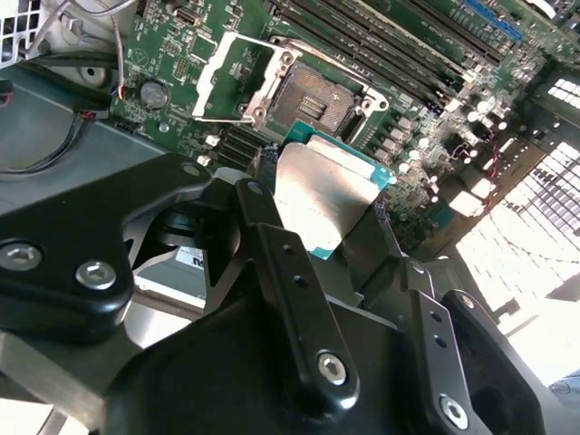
Relative to the camera, the surface at [553, 308] sits at a depth of 20.8cm.
The camera is separated from the cpu @ [325, 202] by 15.0cm.
In the real scene, the cpu @ [325, 202] and the surface at [345, 213] are separated by 1.0cm, point to point.
